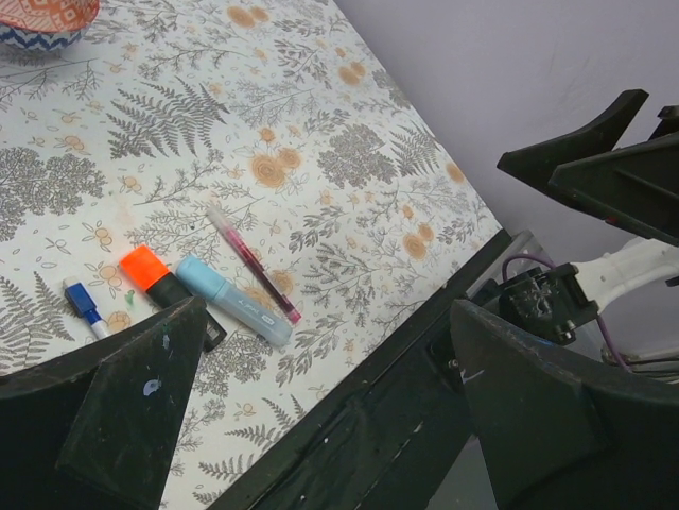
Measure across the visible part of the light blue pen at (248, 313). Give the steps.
Actual size ≈ 12.0 cm
Edges: (179, 264), (288, 341)
Size in the image = √((288 - 179)² + (341 - 264)²) = 133 px
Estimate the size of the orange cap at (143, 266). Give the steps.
Actual size ≈ 3.3 cm
Edges: (131, 251), (156, 282)
Size in the image = √((156 - 131)² + (282 - 251)²) = 40 px
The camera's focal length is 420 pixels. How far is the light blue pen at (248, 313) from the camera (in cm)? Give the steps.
Depth = focal length · actual size / size in the image = 420 · 12.0 / 133 = 37.9 cm
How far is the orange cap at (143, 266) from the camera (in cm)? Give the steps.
Depth = focal length · actual size / size in the image = 420 · 3.3 / 40 = 34.6 cm
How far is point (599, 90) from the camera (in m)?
0.59
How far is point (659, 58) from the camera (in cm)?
54.3
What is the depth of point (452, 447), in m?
0.45
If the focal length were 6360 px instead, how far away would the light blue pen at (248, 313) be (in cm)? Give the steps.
Depth = focal length · actual size / size in the image = 6360 · 12.0 / 133 = 573.8 cm
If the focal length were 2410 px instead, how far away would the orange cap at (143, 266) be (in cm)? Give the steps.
Depth = focal length · actual size / size in the image = 2410 · 3.3 / 40 = 198.8 cm
